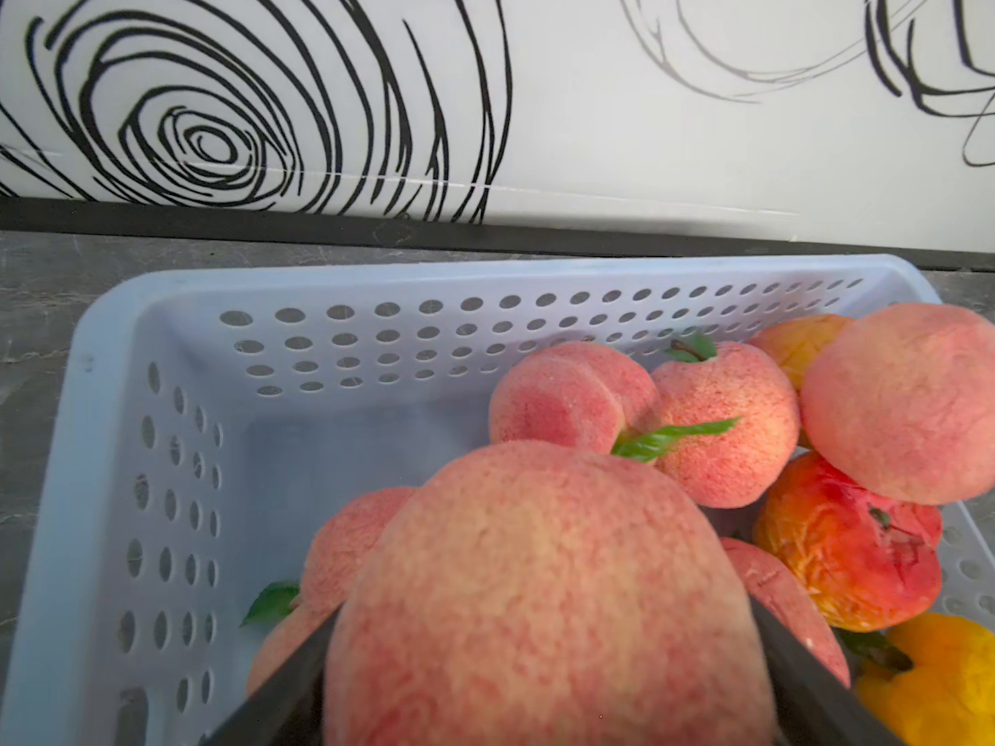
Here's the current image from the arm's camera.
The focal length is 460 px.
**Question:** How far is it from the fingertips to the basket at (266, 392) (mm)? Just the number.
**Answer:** 139

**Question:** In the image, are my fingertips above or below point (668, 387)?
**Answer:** below

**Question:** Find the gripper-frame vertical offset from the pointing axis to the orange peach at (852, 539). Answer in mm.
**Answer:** 53 down

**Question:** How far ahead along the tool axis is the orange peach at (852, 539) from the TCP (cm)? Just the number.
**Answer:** 6.7

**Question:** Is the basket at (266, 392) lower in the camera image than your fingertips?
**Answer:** no

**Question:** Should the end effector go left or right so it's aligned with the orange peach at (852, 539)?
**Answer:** right

